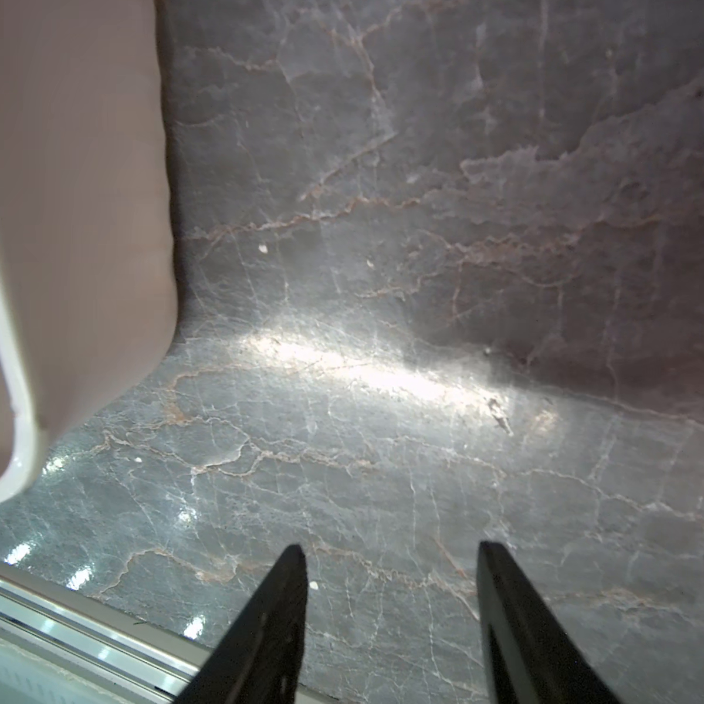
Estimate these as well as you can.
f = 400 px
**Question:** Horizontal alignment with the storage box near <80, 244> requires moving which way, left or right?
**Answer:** Left.

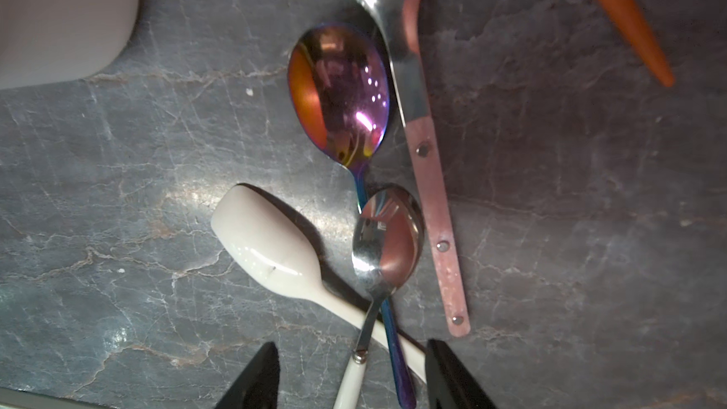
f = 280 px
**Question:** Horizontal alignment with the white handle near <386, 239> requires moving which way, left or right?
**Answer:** Right.

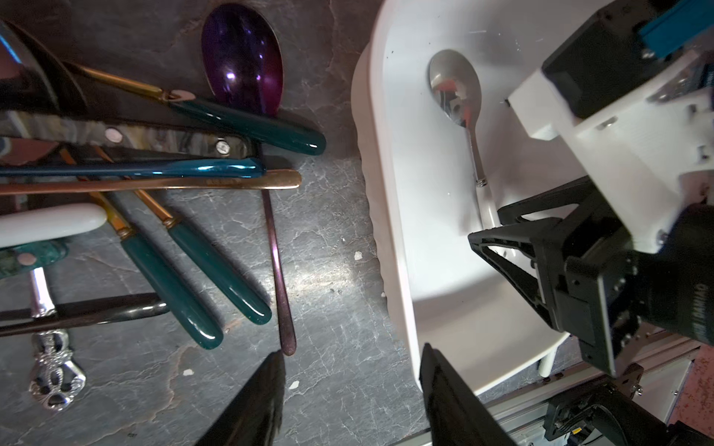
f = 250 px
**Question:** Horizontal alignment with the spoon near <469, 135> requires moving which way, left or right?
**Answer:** Right.

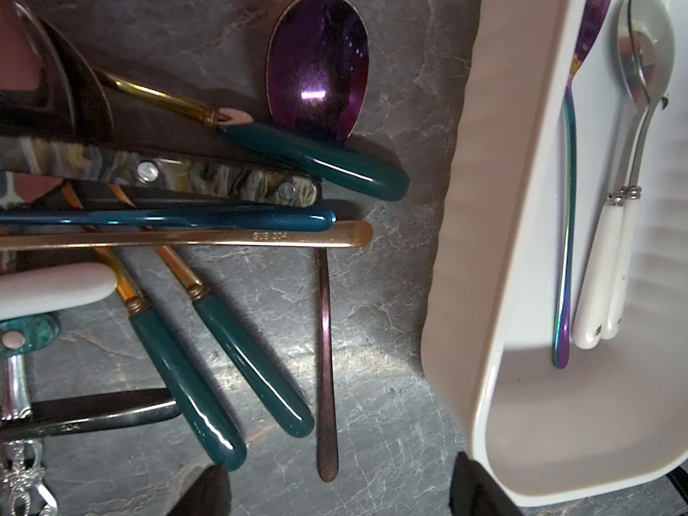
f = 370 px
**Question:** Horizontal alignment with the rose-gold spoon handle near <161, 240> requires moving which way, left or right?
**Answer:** Left.

